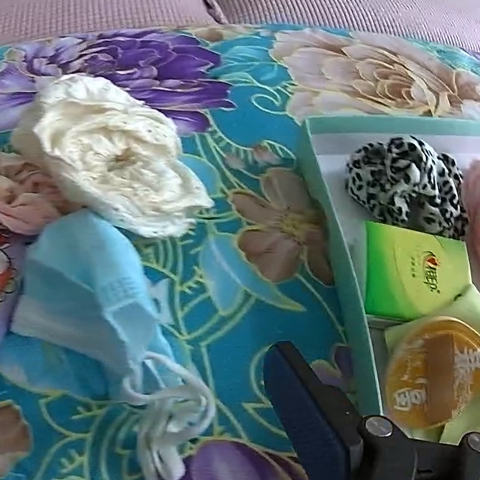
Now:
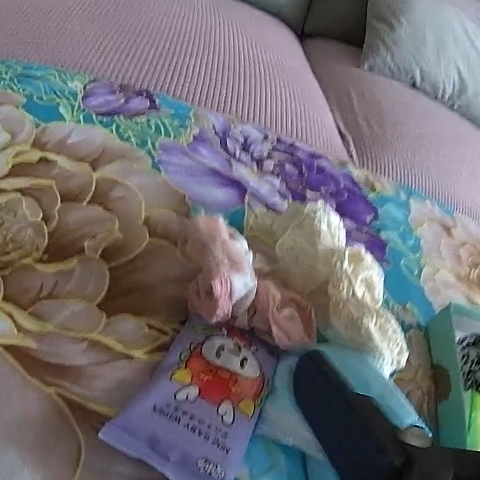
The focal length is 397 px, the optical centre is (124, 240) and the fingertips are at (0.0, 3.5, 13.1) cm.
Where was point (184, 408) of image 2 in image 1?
out of view
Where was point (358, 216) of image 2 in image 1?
[188, 71]
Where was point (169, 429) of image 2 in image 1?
out of view
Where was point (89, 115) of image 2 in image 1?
out of view
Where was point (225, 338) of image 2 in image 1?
out of view
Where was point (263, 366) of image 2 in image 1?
[13, 260]
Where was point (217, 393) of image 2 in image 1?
out of view
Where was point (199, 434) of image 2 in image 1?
out of view
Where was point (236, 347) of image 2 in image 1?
out of view
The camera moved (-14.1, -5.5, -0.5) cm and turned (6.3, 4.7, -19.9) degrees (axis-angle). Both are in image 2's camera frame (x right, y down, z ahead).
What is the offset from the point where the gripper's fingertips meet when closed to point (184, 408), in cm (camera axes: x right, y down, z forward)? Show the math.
Match in image 1: out of view, so can't triangulate
Estimated depth: about 16.6 cm
Right of the camera: about 2.7 cm
Down from the camera: about 7.5 cm
From the fingertips = (right, down, depth) - fingertips = (2.7, 7.5, 16.6) - (0.0, 3.5, 13.1) = (2.7, 4.0, 3.5) cm
Between the fingers? no
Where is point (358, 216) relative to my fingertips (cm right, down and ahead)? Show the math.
Match in image 1: (188, 71)
Lens distortion: too large to triangulate
Estimated depth: about 29.8 cm
Right of the camera: about 20.1 cm
Down from the camera: about -2.1 cm
From the fingertips = (right, down, depth) - fingertips = (20.1, -2.1, 29.8) - (0.0, 3.5, 13.1) = (20.1, -5.6, 16.7) cm
Between the fingers? no
